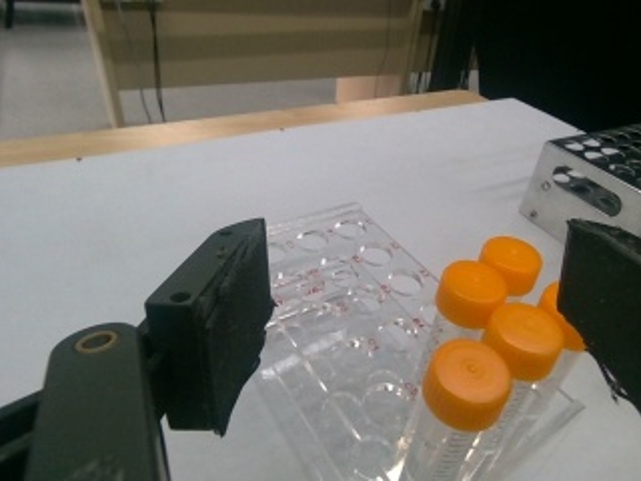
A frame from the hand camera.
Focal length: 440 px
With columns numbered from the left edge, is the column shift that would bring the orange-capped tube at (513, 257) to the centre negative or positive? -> negative
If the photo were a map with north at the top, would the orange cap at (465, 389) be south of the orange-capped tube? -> yes
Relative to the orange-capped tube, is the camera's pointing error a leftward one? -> yes
